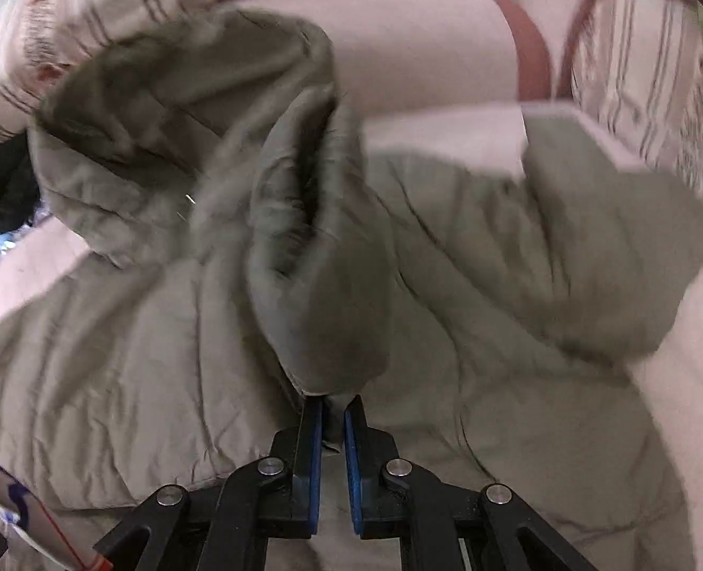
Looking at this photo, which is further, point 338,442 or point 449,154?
point 449,154

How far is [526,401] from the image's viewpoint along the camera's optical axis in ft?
0.512

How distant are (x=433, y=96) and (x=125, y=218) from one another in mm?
388

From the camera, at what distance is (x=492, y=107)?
1.253 feet

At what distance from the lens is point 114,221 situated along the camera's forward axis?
20.8 centimetres

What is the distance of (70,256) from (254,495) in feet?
1.320

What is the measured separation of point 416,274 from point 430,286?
0.041 ft

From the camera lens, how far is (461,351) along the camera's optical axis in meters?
0.179

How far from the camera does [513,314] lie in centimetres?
18.5

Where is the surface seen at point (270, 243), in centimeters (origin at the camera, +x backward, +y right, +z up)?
(-9.3, -2.4, 1.3)

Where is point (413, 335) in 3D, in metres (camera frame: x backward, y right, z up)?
(-0.187, 0.036, -0.029)

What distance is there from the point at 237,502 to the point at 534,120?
30.5 centimetres

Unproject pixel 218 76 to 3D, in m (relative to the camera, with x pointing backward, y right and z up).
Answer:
(-0.210, -0.103, 0.173)

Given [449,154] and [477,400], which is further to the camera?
[449,154]

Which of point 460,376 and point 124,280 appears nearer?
point 460,376

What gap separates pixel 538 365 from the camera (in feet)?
0.551

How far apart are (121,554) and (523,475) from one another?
17.1cm

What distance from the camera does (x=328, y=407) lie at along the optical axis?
10.2cm

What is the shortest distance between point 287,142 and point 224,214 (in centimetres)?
13.8

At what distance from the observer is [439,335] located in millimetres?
187

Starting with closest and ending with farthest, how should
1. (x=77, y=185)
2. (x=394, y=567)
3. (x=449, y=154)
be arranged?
(x=394, y=567)
(x=77, y=185)
(x=449, y=154)

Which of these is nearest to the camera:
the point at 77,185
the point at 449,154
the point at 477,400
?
the point at 477,400

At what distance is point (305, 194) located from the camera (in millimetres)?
101
